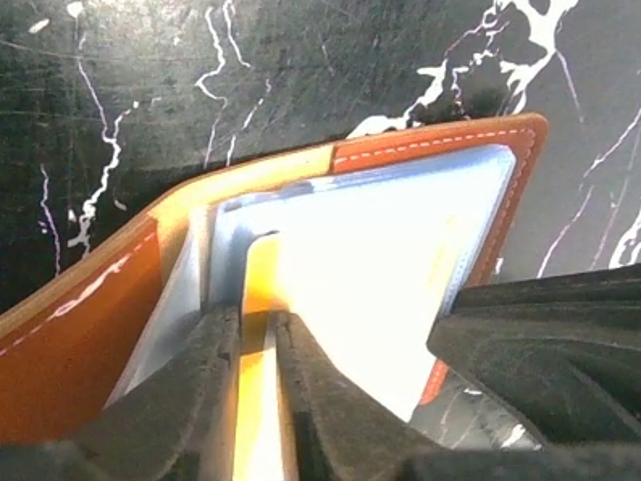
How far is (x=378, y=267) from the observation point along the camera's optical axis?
0.502 ft

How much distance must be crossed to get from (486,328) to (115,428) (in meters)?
0.11

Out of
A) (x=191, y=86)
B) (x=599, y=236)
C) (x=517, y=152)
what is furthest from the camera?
(x=599, y=236)

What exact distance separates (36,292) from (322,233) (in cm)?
5.5

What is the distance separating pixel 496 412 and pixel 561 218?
0.351 feet

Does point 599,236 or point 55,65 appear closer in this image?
point 55,65

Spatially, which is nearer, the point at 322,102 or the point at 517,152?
the point at 322,102

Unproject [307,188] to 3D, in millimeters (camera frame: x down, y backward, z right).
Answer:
(-10, -134, -3)

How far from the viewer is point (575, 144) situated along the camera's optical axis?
0.19 metres

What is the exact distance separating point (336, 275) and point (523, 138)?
60mm

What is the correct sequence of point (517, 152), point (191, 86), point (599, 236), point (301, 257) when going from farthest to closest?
point (599, 236) → point (517, 152) → point (301, 257) → point (191, 86)

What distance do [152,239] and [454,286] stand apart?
8.1 centimetres

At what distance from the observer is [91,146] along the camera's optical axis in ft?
0.36

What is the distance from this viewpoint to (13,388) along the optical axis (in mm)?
114

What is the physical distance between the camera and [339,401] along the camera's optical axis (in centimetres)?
9.4

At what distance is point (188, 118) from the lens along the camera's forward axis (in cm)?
11.7

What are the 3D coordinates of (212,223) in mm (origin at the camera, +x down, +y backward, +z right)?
(-3, -125, -20)

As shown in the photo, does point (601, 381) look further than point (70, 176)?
Yes

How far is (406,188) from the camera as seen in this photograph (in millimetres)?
144

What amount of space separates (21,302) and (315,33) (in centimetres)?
6.9

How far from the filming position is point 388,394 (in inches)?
7.35

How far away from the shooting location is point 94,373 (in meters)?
0.12

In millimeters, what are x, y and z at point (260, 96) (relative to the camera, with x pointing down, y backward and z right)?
(-25, -123, -11)
